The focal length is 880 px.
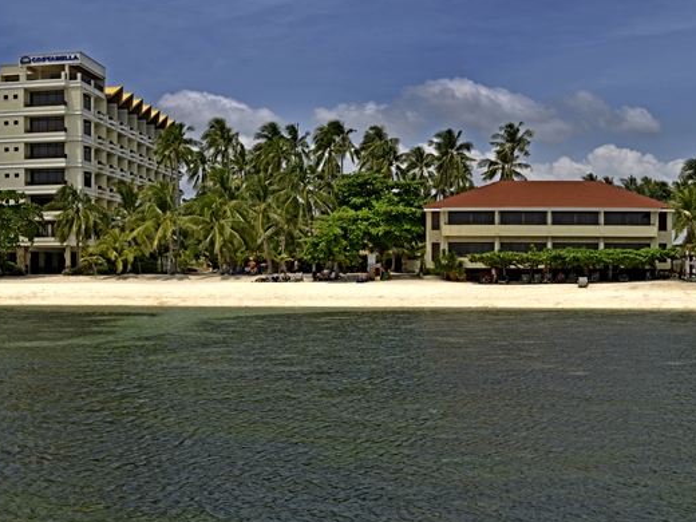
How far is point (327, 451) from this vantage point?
51.8ft

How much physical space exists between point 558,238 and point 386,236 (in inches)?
565

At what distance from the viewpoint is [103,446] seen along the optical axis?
1590 cm

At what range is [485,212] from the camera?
75383mm

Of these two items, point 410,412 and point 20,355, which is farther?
point 20,355

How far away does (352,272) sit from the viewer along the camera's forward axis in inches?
3137

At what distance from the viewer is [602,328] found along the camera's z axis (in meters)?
40.3

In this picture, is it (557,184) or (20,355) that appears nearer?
(20,355)

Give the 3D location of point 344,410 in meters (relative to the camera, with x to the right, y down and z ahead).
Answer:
(-0.09, 3.33, 19.78)

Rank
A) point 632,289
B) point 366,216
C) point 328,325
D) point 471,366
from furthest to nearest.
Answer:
point 366,216 → point 632,289 → point 328,325 → point 471,366

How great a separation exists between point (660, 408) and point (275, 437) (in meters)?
9.05

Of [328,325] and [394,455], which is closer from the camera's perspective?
[394,455]

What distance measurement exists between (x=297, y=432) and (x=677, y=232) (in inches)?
2713

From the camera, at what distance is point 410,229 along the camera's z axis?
75144 mm

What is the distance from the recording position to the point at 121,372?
2515cm

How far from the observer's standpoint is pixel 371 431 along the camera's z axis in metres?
17.5

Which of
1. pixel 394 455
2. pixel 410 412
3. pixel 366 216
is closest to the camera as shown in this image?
pixel 394 455

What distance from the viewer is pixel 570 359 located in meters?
28.9

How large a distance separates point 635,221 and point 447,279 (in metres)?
16.3

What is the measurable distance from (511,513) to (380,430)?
5551 millimetres

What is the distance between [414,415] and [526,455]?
3.87m

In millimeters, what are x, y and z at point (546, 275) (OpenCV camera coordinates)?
(15519, 1089, 70976)

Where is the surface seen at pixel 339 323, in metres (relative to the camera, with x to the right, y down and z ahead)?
(-0.45, 3.03, 43.13)
